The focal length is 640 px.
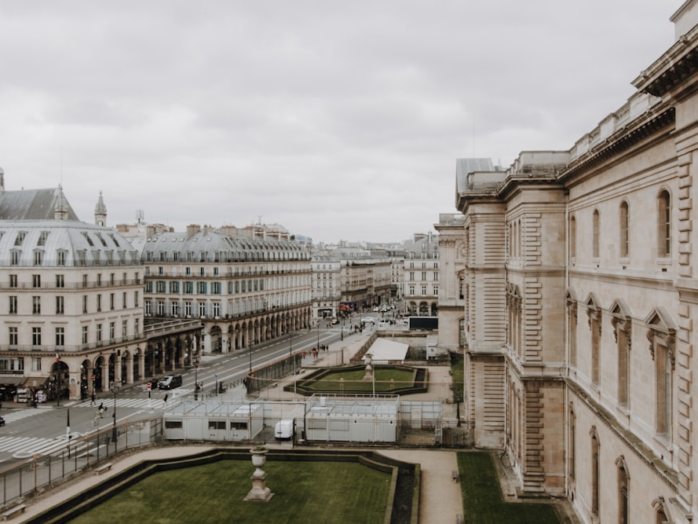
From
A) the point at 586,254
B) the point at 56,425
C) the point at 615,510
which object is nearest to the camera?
the point at 615,510

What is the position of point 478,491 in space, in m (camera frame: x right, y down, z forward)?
(6.78, 11.99, 33.46)

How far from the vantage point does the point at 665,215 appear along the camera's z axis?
19495mm

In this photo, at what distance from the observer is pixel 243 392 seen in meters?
61.8

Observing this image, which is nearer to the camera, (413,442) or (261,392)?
(413,442)

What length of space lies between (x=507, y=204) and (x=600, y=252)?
538 inches

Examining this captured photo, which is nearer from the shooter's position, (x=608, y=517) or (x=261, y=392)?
(x=608, y=517)

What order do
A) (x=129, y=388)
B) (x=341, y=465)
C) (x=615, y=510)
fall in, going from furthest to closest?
(x=129, y=388) → (x=341, y=465) → (x=615, y=510)

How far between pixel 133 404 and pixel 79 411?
4.53 metres

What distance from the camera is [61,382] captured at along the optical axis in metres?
63.3

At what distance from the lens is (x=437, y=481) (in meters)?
35.5

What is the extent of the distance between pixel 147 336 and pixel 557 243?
53340mm

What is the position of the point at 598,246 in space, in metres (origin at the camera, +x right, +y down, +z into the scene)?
(10.31, -0.65, 26.28)

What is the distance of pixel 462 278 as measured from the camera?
3090 inches

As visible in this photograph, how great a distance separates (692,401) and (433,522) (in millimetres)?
18705

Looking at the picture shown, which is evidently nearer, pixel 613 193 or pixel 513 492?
pixel 613 193

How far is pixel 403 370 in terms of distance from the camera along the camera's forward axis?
7118 centimetres

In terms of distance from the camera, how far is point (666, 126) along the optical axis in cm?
1860

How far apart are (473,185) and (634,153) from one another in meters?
20.5

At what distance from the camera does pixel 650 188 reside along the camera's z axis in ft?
67.0

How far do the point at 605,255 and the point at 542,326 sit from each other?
24.3 ft

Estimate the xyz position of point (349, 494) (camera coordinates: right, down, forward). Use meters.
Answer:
(0.05, 12.36, 34.20)

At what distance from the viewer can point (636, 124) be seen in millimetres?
19981
